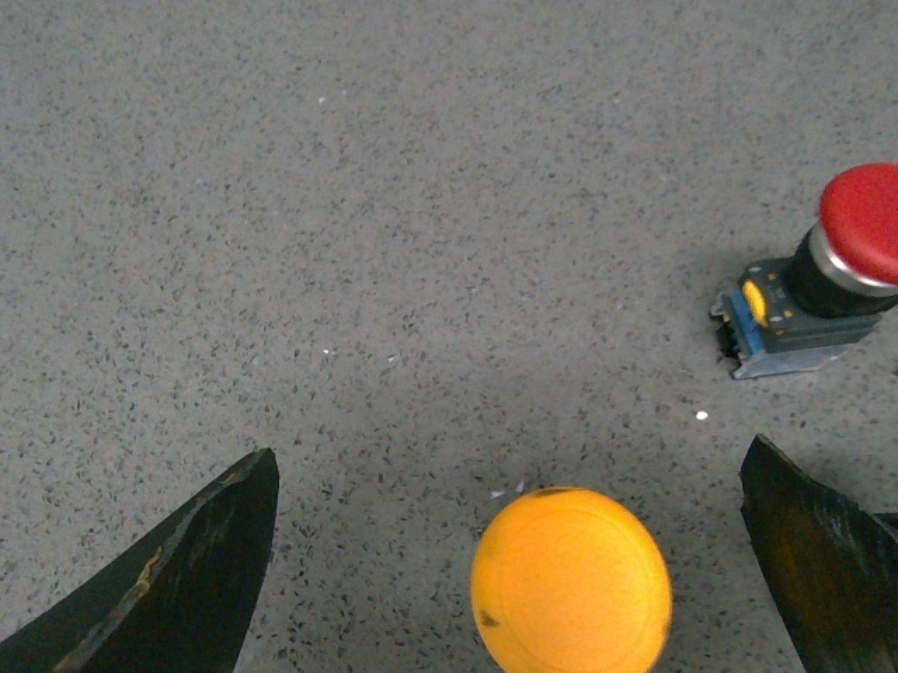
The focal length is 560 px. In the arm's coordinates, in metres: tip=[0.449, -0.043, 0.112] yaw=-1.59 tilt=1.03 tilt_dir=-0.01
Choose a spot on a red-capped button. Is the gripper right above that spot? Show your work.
Red-capped button: pixel (859, 226)
Where the gripper would land: (476, 545)
Offset right in the image ≈ 0.095 m
Offset up in the image ≈ 0.065 m
Image right, in the arm's axes = (cos(yaw), sin(yaw)) = (cos(-1.59), sin(-1.59)) = (-0.019, -1.000)
Image up, in the arm's axes = (-sin(yaw), cos(yaw)) = (1.000, -0.019)
Move = offset right × image right + offset up × image up = 0.095 × (-0.019, -1.000) + 0.065 × (1.000, -0.019) = (0.063, -0.096) m
Goal = tip + move = (0.449, -0.043) + (0.063, -0.096) = (0.512, -0.139) m
Length of the move = √(0.063² + (-0.096)²) = 0.115 m
Lined up (within 0.02 m)? 0.115 ≥ 0.02, so no
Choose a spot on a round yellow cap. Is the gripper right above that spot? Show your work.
Round yellow cap: pixel (571, 581)
Where the gripper would land: (476, 545)
Offset right in the image ≈ 0.013 m
Offset up in the image ≈ -0.019 m
Image right, in the arm's axes = (cos(yaw), sin(yaw)) = (cos(-1.59), sin(-1.59)) = (-0.019, -1.000)
Image up, in the arm's axes = (-sin(yaw), cos(yaw)) = (1.000, -0.019)
Move = offset right × image right + offset up × image up = 0.013 × (-0.019, -1.000) + (-0.019) × (1.000, -0.019) = (-0.019, -0.013) m
Goal = tip + move = (0.449, -0.043) + (-0.019, -0.013) = (0.430, -0.056) m
Length of the move = √((-0.019)² + (-0.013)²) = 0.023 m
Lined up (within 0.02 m)? 0.023 ≥ 0.02, so no
